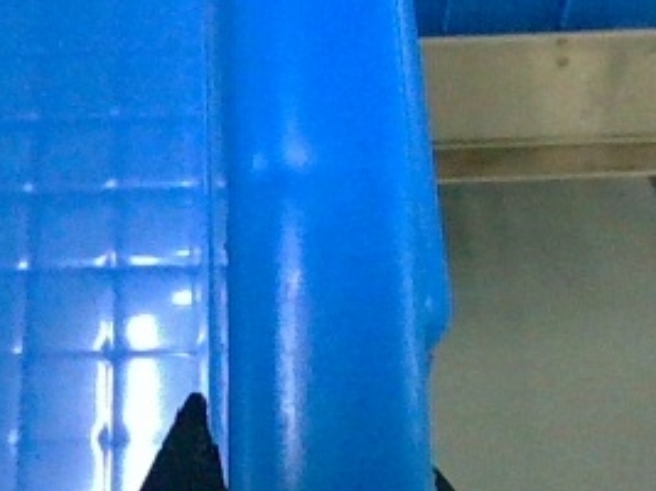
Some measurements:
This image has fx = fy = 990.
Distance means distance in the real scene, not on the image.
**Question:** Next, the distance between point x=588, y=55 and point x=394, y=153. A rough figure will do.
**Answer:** 20 in

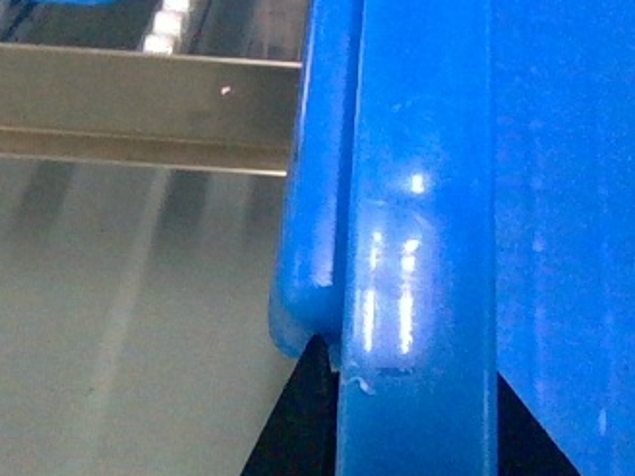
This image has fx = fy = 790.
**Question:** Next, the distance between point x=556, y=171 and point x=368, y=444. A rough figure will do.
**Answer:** 8 in

